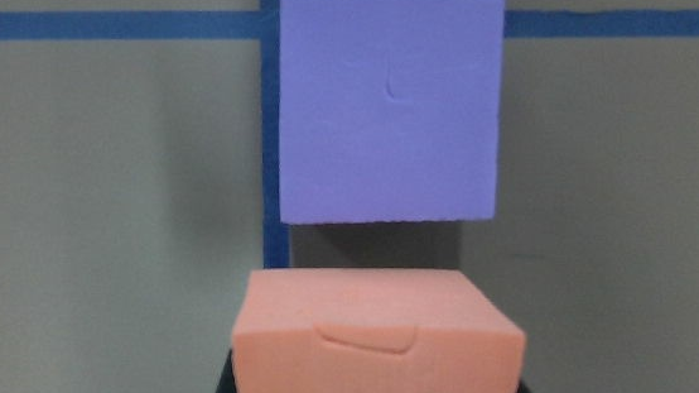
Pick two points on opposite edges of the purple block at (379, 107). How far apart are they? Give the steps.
Physical size ~ 5.6 cm
Endpoints: (280, 107), (497, 107)
Size in the image = 497 - 280 = 217 px
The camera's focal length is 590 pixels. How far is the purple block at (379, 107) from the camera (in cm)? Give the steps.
Depth = focal length * physical size / size in the image = 590 * 5.6 / 217 = 15.2 cm
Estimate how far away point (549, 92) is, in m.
0.215
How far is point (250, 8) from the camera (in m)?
0.210
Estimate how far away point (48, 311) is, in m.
0.224
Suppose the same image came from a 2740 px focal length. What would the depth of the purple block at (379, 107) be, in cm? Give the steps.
Depth = focal length * physical size / size in the image = 2740 * 5.6 / 217 = 70.7 cm
